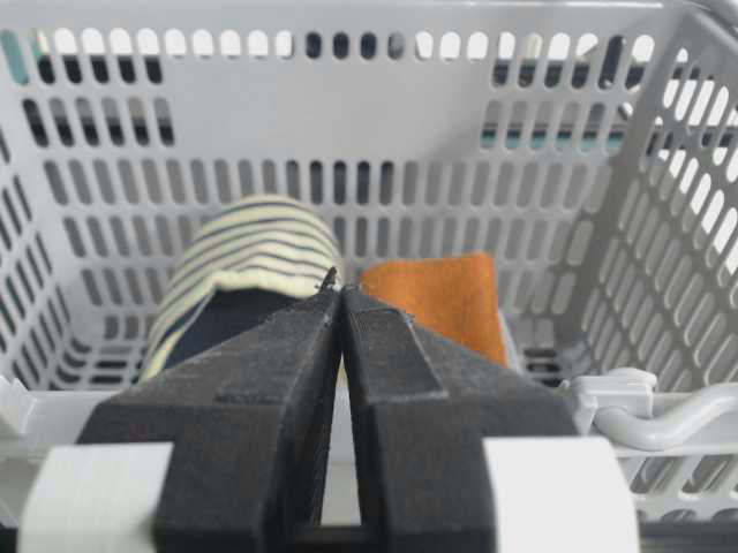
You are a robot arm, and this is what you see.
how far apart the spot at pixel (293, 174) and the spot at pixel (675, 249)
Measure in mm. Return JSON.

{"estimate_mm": 250}

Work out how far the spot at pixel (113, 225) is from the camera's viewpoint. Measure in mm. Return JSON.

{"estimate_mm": 535}

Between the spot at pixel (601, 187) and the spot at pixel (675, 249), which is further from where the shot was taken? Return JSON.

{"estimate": "spot at pixel (601, 187)"}

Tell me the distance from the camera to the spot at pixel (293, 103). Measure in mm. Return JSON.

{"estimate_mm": 466}

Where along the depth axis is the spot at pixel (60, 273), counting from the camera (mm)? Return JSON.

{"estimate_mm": 530}

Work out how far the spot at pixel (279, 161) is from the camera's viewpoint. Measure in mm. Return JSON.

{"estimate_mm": 493}

